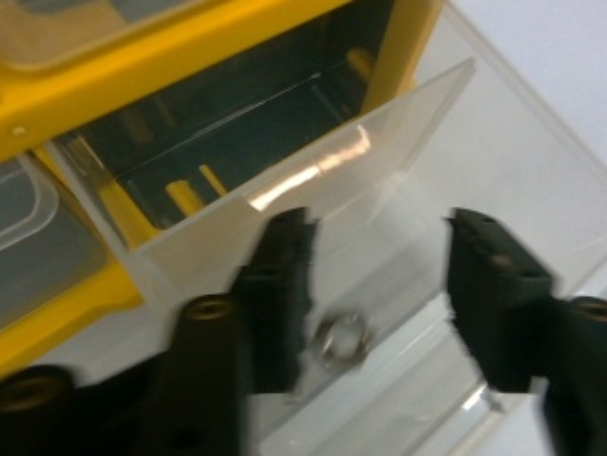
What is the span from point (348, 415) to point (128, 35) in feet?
0.522

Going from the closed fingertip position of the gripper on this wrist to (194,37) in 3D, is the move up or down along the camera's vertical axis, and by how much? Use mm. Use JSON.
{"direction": "up", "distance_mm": 51}

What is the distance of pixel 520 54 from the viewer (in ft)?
0.863

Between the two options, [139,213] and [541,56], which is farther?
[541,56]

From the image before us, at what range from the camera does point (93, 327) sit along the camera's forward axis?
0.183 m

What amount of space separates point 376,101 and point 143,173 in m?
0.108

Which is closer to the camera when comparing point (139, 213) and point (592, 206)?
point (139, 213)

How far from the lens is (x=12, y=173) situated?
9.5 centimetres

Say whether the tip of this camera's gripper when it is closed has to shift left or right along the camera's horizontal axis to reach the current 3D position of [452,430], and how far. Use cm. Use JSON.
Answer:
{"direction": "right", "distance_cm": 4.6}

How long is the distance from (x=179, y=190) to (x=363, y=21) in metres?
0.104

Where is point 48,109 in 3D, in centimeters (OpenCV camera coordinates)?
(-5.1, -2.4, 8.8)

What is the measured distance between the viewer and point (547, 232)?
21.5 cm

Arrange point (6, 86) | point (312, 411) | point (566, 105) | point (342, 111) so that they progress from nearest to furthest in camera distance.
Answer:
point (6, 86)
point (312, 411)
point (342, 111)
point (566, 105)

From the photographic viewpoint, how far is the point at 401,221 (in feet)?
0.694

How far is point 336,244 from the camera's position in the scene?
0.203 metres

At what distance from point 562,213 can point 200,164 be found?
0.644 feet

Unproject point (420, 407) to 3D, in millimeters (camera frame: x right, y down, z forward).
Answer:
(52, 80, 179)

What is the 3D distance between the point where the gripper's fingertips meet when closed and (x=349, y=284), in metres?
0.087

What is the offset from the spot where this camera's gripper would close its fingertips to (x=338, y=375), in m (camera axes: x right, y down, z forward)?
(-0.004, 0.058, 0.070)

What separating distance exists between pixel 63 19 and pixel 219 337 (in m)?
0.068

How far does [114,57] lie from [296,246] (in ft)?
0.181

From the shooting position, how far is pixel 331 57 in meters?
0.190

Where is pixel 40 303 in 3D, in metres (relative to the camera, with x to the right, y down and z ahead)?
(-0.096, 0.028, 0.160)

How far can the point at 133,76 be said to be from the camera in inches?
3.69

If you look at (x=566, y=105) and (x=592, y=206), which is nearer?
(x=592, y=206)

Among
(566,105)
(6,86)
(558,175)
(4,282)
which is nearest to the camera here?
(6,86)

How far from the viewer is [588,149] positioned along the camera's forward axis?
23.8cm
